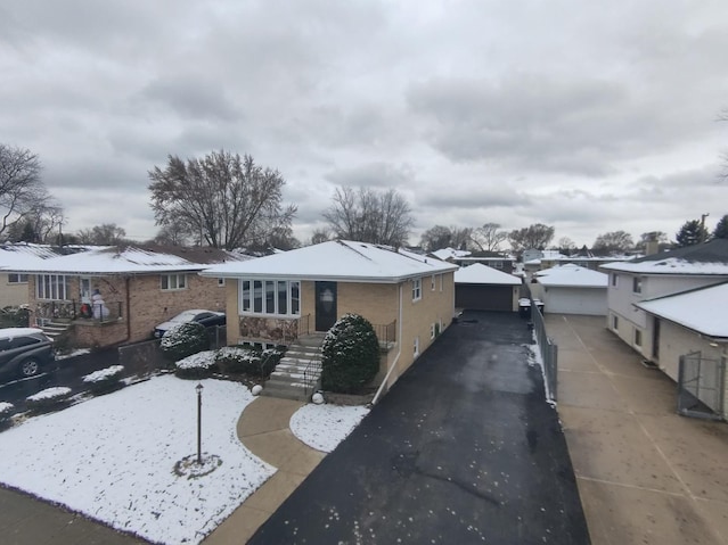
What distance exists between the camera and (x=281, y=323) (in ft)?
43.1

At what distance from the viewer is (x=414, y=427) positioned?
878 centimetres

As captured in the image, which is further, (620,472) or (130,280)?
(130,280)

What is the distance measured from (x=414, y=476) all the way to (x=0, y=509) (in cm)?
687

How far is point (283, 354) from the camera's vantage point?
40.3 feet

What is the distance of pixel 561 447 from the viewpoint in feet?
25.8

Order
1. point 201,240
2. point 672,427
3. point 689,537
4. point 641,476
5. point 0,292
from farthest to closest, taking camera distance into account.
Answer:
point 201,240 → point 0,292 → point 672,427 → point 641,476 → point 689,537

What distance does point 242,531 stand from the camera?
5.32m

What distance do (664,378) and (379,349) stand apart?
33.4 ft

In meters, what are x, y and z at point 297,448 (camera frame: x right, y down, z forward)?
(-1.42, 3.78, 7.71)

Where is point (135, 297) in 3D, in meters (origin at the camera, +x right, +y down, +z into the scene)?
(-11.29, 1.24, 17.73)

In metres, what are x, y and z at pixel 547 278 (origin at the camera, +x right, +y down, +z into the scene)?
(14.12, 0.45, 27.78)

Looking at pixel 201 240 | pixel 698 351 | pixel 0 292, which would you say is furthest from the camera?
pixel 201 240

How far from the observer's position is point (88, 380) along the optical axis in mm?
10933

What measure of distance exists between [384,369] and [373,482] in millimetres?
4699

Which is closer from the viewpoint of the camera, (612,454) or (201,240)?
(612,454)

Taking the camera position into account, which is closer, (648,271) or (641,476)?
(641,476)

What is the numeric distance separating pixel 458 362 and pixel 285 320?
23.1 ft

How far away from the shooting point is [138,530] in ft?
17.6

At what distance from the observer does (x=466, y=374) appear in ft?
42.3

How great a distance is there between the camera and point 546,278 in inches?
1095

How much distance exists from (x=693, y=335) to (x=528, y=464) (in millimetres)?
7946

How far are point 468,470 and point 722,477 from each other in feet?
15.6
